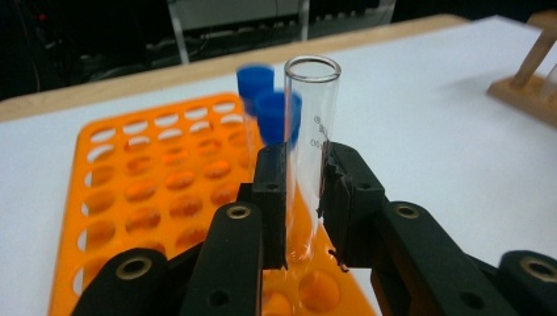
[request] How far into the scene is the point at column 464, row 103, counting from the camera? Round it.
[reply] 12in
[request] Is the point at column 174, row 206 further away from the camera than the point at column 359, row 237? Answer yes or no.
[reply] Yes
[request] From the viewpoint of this shot, is the point at column 402, row 128 under 20in away? Answer yes or no.
[reply] Yes
